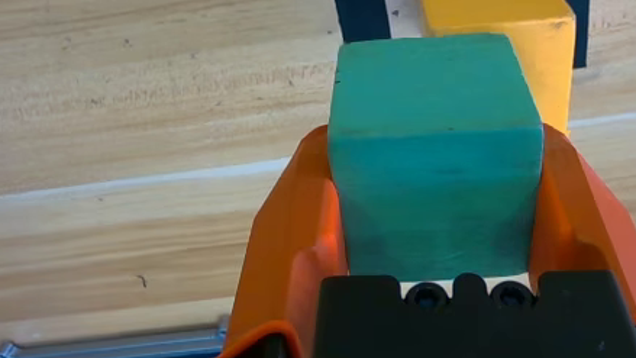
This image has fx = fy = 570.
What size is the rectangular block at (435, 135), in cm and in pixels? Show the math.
True span ≈ 5.3 cm
Edges: (429, 39), (444, 277)
Span in the image = sqrt((444 - 429)^2 + (277 - 39)^2) = 238 px
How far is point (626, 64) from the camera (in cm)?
24.6
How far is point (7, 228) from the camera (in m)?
0.289
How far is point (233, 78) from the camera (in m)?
0.245
